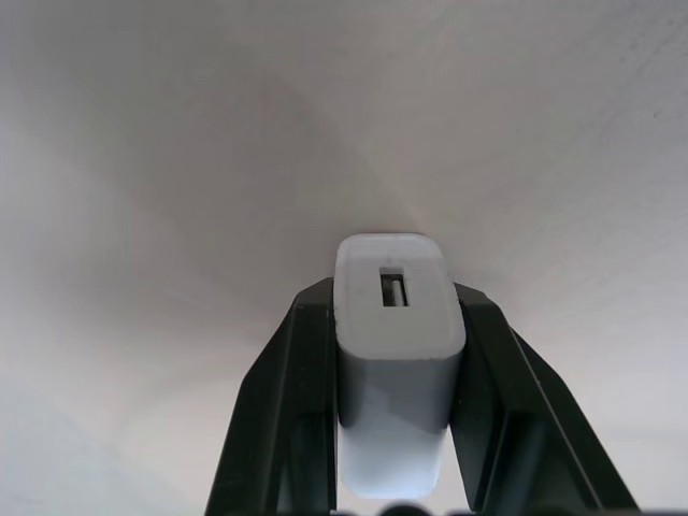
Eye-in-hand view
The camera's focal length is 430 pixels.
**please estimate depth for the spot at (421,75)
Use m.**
0.073 meters

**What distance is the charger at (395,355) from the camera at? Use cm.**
6.8 centimeters

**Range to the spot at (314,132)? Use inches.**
3.2 inches

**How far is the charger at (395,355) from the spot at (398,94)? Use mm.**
46 millimeters

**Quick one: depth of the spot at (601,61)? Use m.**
0.071 meters

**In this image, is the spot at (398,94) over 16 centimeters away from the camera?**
no

